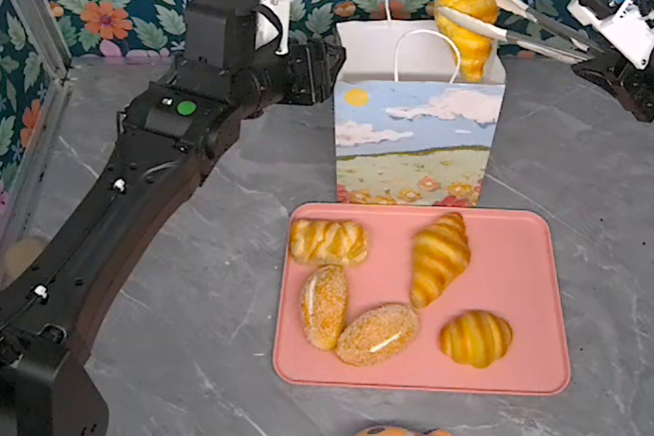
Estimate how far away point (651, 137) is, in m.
1.123
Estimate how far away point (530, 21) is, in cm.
79.0
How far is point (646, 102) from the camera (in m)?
0.671
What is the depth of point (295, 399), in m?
0.869
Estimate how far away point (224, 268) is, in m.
0.982
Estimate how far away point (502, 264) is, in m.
0.970
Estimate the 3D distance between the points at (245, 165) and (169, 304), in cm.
24.8
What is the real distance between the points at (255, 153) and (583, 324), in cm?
55.2
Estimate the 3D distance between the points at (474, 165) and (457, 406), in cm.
31.4
